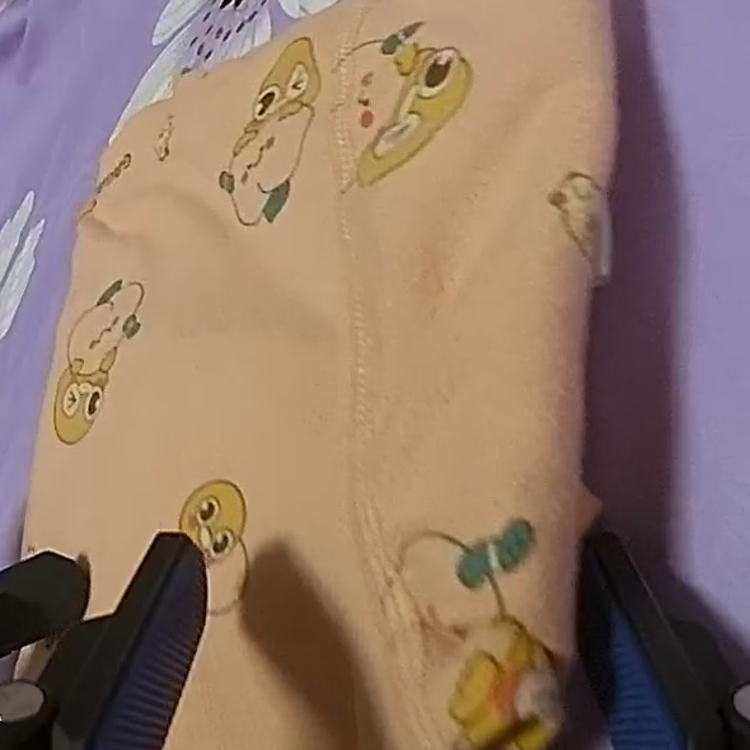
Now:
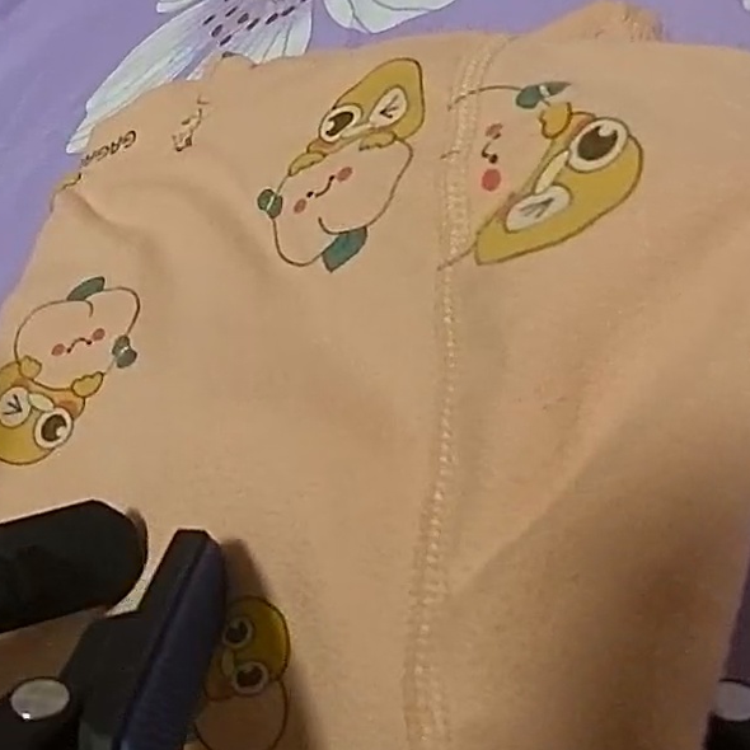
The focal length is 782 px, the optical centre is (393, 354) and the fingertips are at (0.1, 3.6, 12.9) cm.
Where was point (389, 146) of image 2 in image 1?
[298, 112]
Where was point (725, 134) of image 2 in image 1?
[529, 32]
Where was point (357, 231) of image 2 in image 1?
[283, 186]
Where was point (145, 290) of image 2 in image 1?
[146, 278]
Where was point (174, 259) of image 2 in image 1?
[163, 248]
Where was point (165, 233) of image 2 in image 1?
[155, 229]
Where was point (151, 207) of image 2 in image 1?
[145, 212]
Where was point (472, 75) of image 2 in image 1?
[347, 39]
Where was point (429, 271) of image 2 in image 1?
[330, 203]
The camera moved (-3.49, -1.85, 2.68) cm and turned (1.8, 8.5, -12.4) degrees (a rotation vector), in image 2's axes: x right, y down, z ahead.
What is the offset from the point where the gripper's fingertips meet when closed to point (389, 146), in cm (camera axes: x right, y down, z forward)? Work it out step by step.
Same point in image 1: (298, 112)
Lens distortion: small
Corrected for the turn = (298, 112) rotated by (-1.8, -8.5, 12.4) degrees = (233, 105)
Disparity in x = 233 - 389 = -156 px
Pixels from centre = 233 - 393 = -160 px
Depth = (focal length × move right - pixels from centre × move ahead) / disparity = (782 × (-3.49) - (-160) × 2.68) / (-156) = (-2729.18 - (-428.8)) / (-156) = -2300.38 / (-156) = 14.7 cm
Right of the camera = (x - centre x) × depth / focal length = (389 - 393) × 14.7 / 782 = -0.1 cm
Down from the camera = (y - centre y) × depth / focal length = (146 - 354) × 14.7 / 782 = -3.9 cm
Offset = (right, down, depth) - fingertips = (-0.1, -3.9, 14.7) - (0.1, 3.6, 12.9) = (-0.2, -7.5, 1.8) cm
Is that point where the fingertips would close? no
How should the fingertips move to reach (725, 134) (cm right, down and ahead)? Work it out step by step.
Same point in image 1: (529, 32)
Lens distortion: large, but it has little effect on this depth
Corrected for the turn = (529, 32) rotated by (-1.8, -8.5, 12.4) degrees = (473, 90)
Disparity in x = 473 - 725 = -252 px
Pixels from centre = 473 - 393 = 80 px
Depth = (focal length × move right - pixels from centre × move ahead) / disparity = (782 × (-3.49) - 80 × 2.68) / (-252) = (-2729.18 - 214.4) / (-252) = -2943.58 / (-252) = 11.7 cm
Right of the camera ≈ 5.5 cm
Down from the camera ≈ -3.6 cm
Offset = (right, down, depth) - fingertips = (5.5, -3.6, 11.7) - (0.1, 3.6, 12.9) = (5.4, -7.2, -1.2) cm
Is that point where the fingertips would close? no
